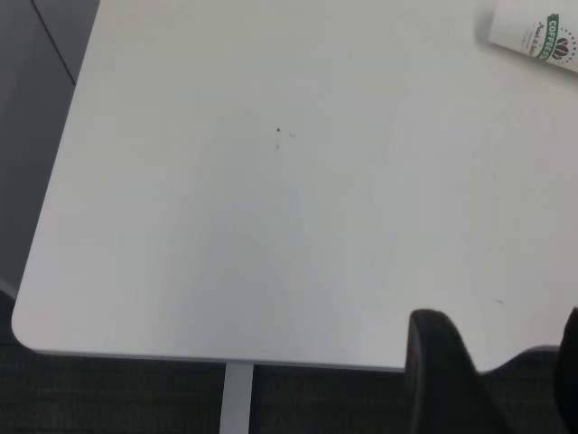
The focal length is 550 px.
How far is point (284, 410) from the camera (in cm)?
121.0
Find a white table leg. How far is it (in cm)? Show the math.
Location: (236, 407)
Opposite edges: (223, 397), (250, 399)
Apparent size = √((250 - 223)² + (399 - 397)²) = 27 px
True size ≈ 6.1 cm
Depth = focal length · true size / apparent size = 550 · 6.1 / 27 = 124.3 cm
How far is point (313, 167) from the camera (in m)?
0.554
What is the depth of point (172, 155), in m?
0.561
